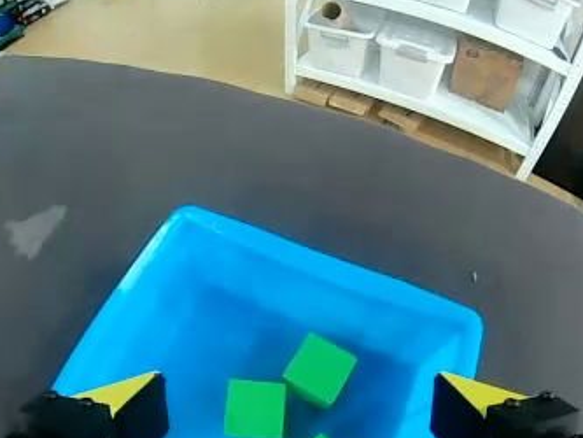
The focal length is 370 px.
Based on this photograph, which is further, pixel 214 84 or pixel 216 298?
pixel 214 84

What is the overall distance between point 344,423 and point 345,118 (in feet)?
0.921

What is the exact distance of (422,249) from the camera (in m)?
0.266

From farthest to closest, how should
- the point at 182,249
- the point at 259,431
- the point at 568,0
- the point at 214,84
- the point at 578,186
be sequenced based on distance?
1. the point at 578,186
2. the point at 568,0
3. the point at 214,84
4. the point at 182,249
5. the point at 259,431

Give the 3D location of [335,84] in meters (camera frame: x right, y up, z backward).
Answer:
(0.191, 0.613, -1.603)

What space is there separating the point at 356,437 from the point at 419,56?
1.360 metres

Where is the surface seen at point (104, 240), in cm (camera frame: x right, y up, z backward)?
(-15.2, -1.5, -27.2)

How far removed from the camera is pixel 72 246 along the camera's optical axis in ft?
0.886

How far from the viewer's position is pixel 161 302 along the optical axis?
0.201 m

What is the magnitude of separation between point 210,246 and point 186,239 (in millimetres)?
15

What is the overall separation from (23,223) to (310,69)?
1437 millimetres

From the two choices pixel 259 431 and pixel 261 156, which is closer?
pixel 259 431

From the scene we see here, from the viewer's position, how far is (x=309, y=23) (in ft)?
4.410

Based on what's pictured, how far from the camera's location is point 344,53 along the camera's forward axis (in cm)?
139.5

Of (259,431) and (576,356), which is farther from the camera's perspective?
(576,356)

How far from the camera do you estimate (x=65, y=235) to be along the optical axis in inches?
10.90

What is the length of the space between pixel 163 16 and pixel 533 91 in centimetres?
245.6

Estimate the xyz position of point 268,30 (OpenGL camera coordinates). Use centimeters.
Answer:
(-15.5, 117.9, -210.2)

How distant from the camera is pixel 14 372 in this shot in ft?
0.656

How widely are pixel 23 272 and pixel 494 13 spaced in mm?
1496

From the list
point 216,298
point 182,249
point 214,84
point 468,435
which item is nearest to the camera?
point 468,435

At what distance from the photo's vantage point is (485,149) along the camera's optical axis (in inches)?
55.90

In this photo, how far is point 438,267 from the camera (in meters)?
0.256
